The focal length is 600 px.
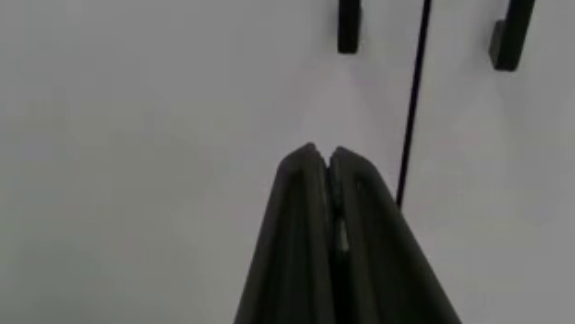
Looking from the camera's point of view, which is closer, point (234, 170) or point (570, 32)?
point (570, 32)

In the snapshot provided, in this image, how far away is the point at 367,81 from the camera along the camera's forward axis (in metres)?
0.339

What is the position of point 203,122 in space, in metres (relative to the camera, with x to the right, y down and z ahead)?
(-0.052, -0.024, 0.371)

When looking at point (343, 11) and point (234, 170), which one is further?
point (234, 170)

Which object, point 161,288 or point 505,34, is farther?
point 161,288

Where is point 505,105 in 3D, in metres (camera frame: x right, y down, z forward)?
(0.121, -0.031, 0.331)

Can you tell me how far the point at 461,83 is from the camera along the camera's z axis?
0.326 m

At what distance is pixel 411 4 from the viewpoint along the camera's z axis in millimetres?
308

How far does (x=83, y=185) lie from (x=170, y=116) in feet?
0.318

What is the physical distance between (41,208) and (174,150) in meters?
0.130

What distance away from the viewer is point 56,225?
0.452 m

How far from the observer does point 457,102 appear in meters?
0.334

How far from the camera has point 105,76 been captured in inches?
14.02

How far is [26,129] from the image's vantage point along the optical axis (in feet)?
1.284

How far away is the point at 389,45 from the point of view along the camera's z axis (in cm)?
32.4

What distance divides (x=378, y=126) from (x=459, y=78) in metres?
0.057

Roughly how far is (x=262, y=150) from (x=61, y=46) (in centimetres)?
13.4
